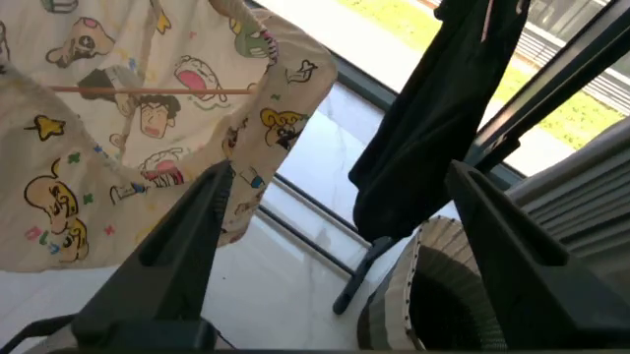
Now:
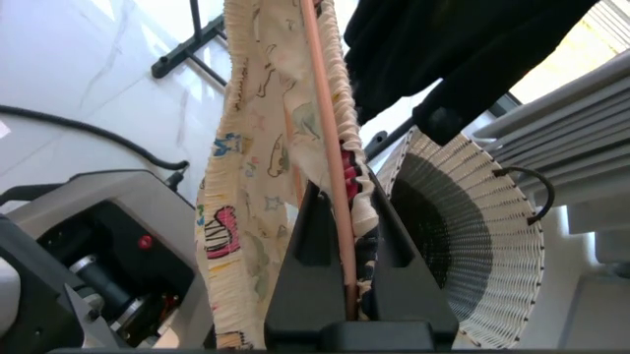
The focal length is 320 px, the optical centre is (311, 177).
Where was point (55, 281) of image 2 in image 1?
out of view
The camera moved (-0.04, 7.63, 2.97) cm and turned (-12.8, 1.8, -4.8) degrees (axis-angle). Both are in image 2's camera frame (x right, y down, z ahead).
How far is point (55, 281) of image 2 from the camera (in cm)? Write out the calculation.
In image 1: out of view, so can't triangulate
Depth by eye ≈ 30.2 cm
